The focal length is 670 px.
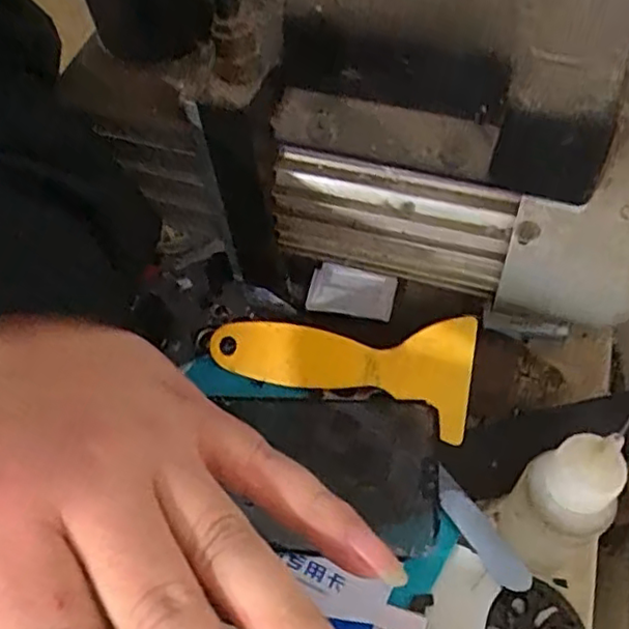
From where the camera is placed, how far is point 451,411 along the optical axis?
31.0 cm

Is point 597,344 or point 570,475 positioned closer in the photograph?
point 570,475

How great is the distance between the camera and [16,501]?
0.157 m

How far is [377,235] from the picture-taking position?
29.2 cm

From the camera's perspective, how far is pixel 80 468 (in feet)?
0.545

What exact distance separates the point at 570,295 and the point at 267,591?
0.589ft

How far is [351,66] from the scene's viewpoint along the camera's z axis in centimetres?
25.9

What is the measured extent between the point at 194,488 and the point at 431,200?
158 mm

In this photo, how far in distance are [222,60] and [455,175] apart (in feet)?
0.331

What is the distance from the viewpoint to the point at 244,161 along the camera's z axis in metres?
0.278

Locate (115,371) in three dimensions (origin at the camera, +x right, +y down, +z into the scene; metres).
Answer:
(-0.058, 0.017, 0.193)

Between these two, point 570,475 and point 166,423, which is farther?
point 570,475

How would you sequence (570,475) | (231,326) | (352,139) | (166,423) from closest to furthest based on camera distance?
1. (166,423)
2. (570,475)
3. (352,139)
4. (231,326)

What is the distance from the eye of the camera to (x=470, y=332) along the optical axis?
31.0 centimetres

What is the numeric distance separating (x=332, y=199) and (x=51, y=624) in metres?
0.196

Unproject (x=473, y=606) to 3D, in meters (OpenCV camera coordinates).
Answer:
(0.067, 0.124, 0.282)

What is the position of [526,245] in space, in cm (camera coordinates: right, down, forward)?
(8.5, -2.8, 26.7)

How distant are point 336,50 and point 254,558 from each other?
187 millimetres

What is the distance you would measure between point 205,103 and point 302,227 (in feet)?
0.236

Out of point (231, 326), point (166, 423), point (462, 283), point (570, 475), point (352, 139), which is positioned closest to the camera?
point (166, 423)

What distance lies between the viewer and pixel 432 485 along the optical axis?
29.7 centimetres

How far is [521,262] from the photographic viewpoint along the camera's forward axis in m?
0.274
